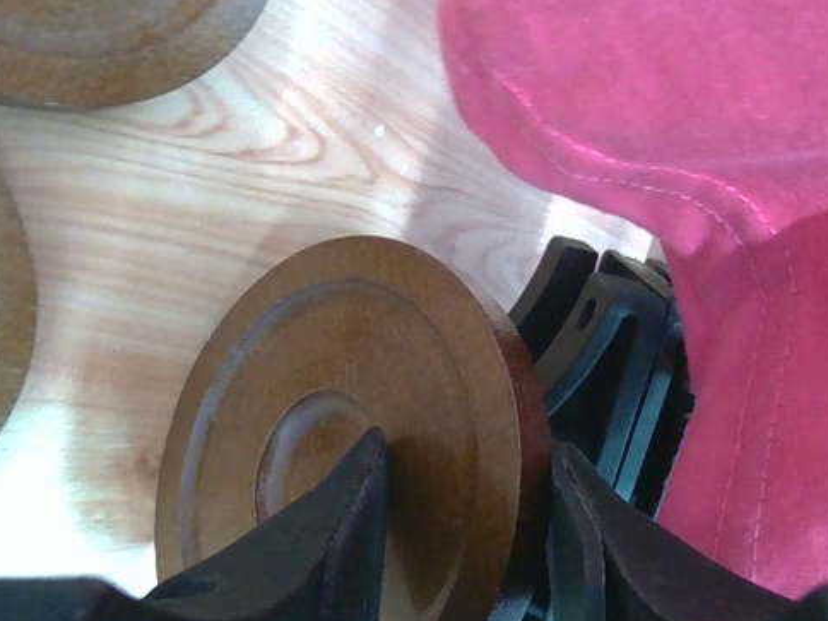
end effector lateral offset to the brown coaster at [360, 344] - left 2.5 centimeters
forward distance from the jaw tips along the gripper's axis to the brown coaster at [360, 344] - 1.9 centimeters
